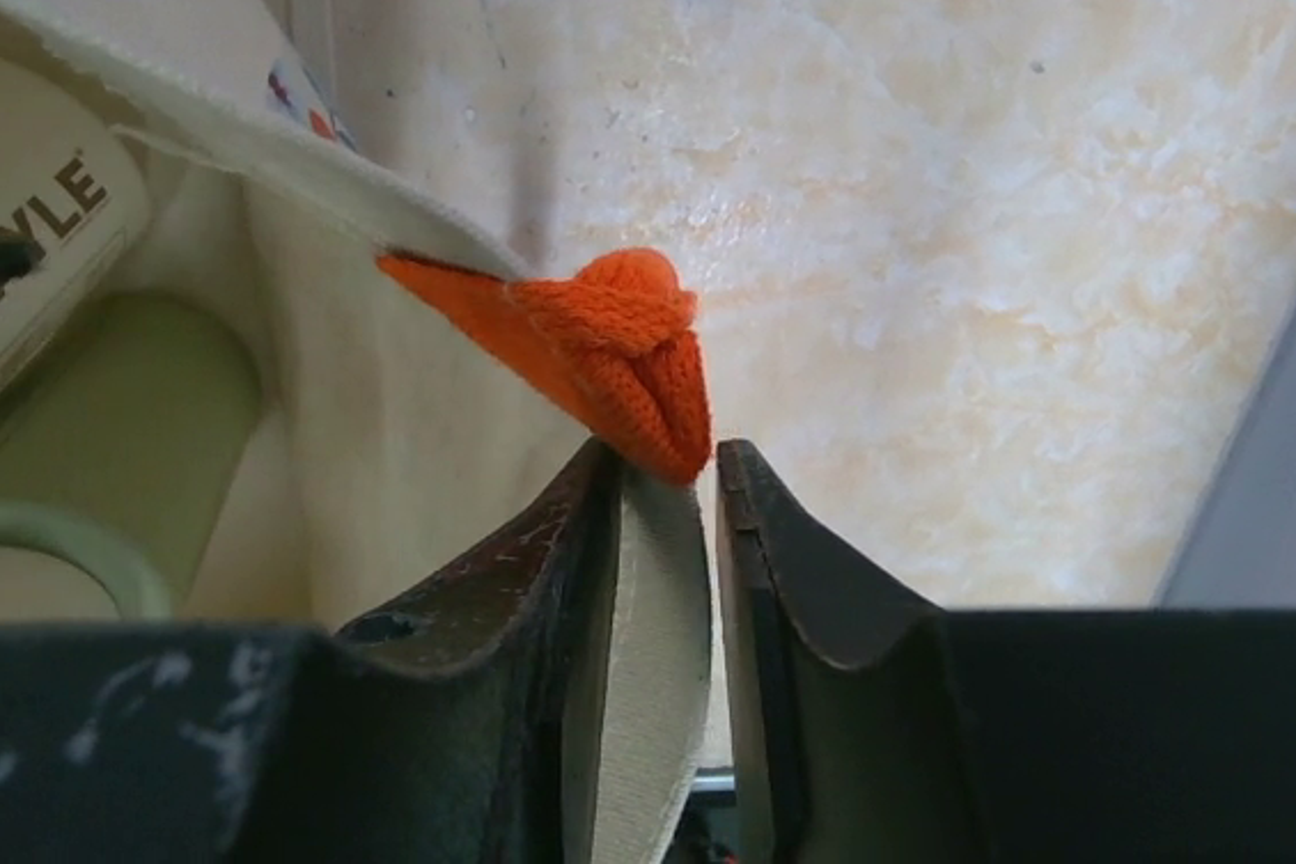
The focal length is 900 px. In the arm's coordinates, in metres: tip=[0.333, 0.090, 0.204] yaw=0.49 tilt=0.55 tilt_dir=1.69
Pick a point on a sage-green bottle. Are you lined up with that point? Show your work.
Sage-green bottle: pixel (99, 468)
Spot straight below the gripper: (670, 443)
Error right in the picture ≈ -0.125 m
Error up in the picture ≈ -0.041 m
Picture right, in the arm's axes = (cos(yaw), sin(yaw)) = (cos(0.49), sin(0.49)) = (0.882, 0.471)
Picture up, in the arm's axes = (-sin(yaw), cos(yaw)) = (-0.471, 0.882)
Move = error right × picture right + error up × picture up = -0.125 × (0.882, 0.471) + (-0.041) × (-0.471, 0.882) = (-0.091, -0.095) m
New position = tip + move = (0.333, 0.090) + (-0.091, -0.095) = (0.242, -0.005) m
Length of the move = √((-0.091)² + (-0.095)²) = 0.132 m
Lined up (within 0.02 m)? 0.132 ≥ 0.02, so no
